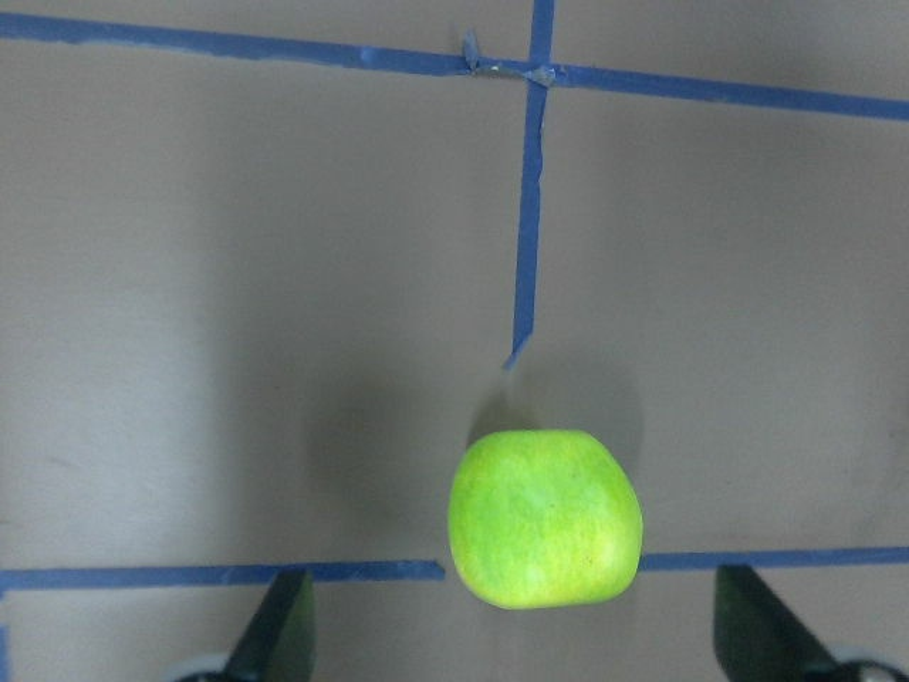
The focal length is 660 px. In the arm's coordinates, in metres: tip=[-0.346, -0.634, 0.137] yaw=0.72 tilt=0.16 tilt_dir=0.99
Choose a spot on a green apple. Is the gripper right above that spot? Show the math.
Green apple: pixel (544, 510)
Going straight down, the gripper lands at: (435, 442)
Gap right in the image: about 0.036 m
Gap up in the image: about -0.015 m
Image right, in the arm's axes = (cos(yaw), sin(yaw)) = (cos(0.72), sin(0.72)) = (0.752, 0.659)
Image up, in the arm's axes = (-sin(yaw), cos(yaw)) = (-0.659, 0.752)
Move = gap right * image right + gap up * image up = 0.036 * (0.752, 0.659) + (-0.015) * (-0.659, 0.752) = (0.037, 0.012) m
Target = tip + move = (-0.346, -0.634) + (0.037, 0.012) = (-0.309, -0.622) m
Distance to move = sqrt(0.037^2 + 0.012^2) = 0.039 m
Lined up (within 0.02 m)? 0.039 >= 0.02, so no
